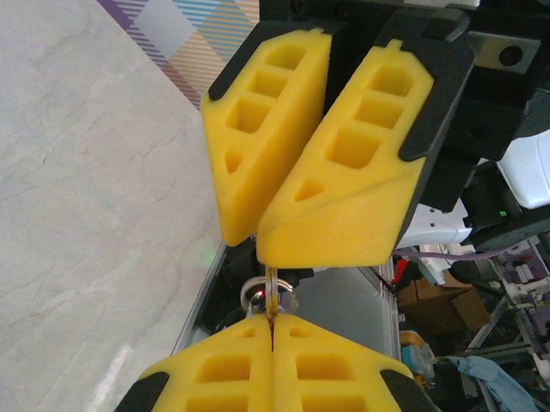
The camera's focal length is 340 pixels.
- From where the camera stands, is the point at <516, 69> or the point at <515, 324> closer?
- The point at <516, 69>
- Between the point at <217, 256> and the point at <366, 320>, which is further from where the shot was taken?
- The point at <366, 320>
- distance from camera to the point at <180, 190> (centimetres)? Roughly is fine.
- 51 cm
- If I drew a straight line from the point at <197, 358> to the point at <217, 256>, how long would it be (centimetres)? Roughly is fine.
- 45 cm
